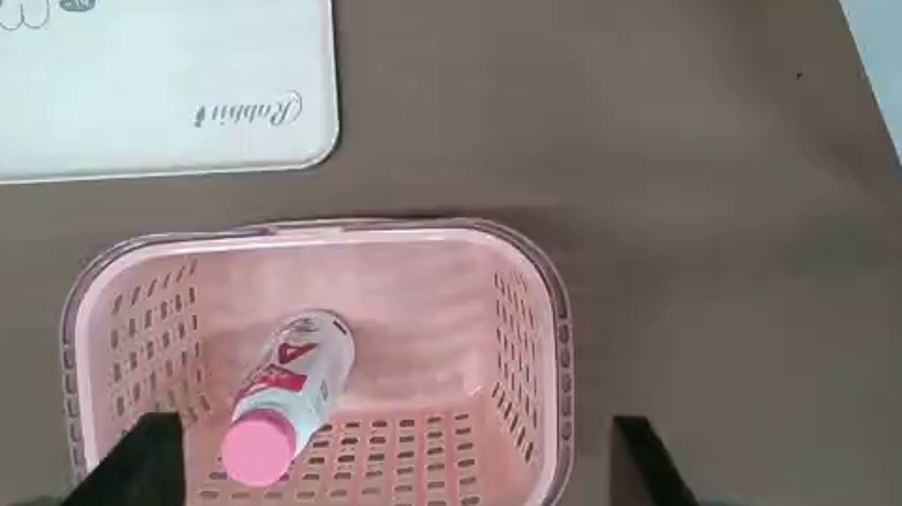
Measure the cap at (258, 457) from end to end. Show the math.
Real span ~ 4.1 cm
Opposite edges: (258, 409), (258, 486)
Span in the image = 486 - 409 = 77 px
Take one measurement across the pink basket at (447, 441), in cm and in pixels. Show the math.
Real span ~ 29.8 cm
Opposite edges: (66, 401), (571, 372)
Span in the image = sqrt((571 - 66)**2 + (401 - 372)**2) = 506 px
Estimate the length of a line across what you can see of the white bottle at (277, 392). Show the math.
Real span ~ 5.4 cm
Opposite edges: (251, 375), (323, 422)
Span in the image = sqrt((323 - 251)**2 + (422 - 375)**2) = 86 px
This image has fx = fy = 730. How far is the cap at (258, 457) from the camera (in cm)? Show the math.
Depth = focal length * real span / span in the image = 730 * 4.1 / 77 = 38.9 cm
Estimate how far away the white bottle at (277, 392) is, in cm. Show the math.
Depth = focal length * real span / span in the image = 730 * 5.4 / 86 = 45.8 cm
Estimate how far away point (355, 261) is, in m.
0.593
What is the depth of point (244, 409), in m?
0.418
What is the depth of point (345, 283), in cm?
59.5
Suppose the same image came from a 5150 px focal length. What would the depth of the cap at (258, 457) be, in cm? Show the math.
Depth = focal length * real span / span in the image = 5150 * 4.1 / 77 = 274.2 cm
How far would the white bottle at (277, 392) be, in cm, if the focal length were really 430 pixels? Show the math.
Depth = focal length * real span / span in the image = 430 * 5.4 / 86 = 27.0 cm
